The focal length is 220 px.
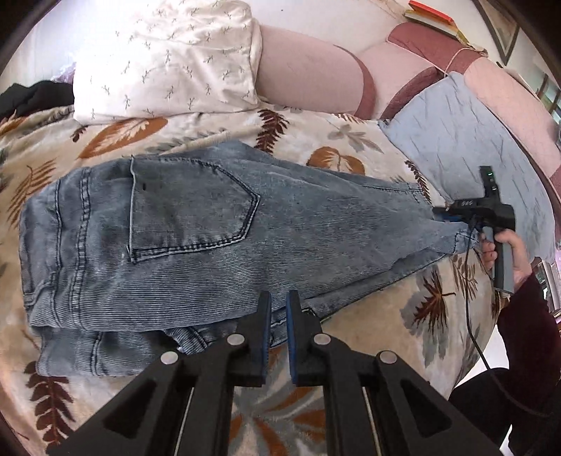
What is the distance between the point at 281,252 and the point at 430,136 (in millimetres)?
603

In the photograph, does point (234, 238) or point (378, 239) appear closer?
point (234, 238)

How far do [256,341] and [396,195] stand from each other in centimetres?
35.4

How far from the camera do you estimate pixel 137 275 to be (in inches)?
4.70

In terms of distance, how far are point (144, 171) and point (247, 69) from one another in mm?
328

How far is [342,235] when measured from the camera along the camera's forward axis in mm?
217

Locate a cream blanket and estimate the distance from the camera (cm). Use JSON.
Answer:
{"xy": [368, 337], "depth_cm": 18.6}

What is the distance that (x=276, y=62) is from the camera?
374 mm

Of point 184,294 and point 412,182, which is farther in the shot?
point 412,182

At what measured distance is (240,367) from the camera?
66mm

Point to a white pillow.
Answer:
[165,59]

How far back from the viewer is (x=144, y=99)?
250 millimetres

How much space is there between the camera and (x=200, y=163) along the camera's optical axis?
205 mm

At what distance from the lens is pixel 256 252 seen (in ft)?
0.575

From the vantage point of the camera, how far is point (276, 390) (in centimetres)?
13.8

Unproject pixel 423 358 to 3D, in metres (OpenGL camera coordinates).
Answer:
(0.177, -0.141, -0.185)

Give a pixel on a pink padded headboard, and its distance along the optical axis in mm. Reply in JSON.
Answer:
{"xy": [315, 73], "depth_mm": 427}

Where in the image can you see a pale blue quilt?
(466,140)

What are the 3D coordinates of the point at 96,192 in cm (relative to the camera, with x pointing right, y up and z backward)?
(-13.7, 3.7, -11.8)

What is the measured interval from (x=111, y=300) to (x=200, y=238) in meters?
0.082

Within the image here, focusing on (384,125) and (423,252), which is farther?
(384,125)
